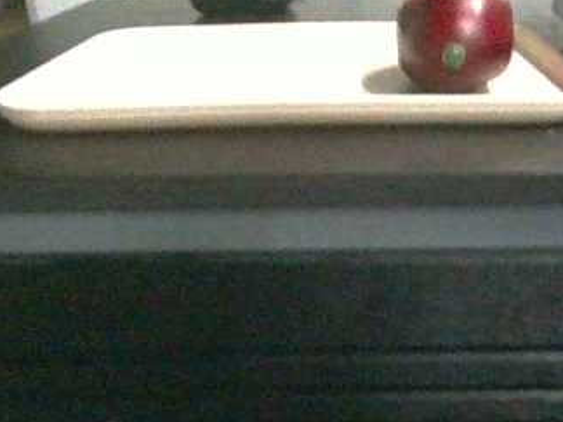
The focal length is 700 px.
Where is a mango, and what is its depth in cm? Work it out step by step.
Pixel: (454, 35)
Opposite edges: (397, 34), (515, 34)
Size in pixels = 515 − 397 = 118 px
Actual size ≈ 6.1 cm
Depth = focal length × actual size / size in pixels = 700 × 6.1 / 118 = 36.2 cm
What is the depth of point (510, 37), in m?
0.36
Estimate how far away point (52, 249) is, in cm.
30.3
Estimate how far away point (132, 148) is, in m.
0.32
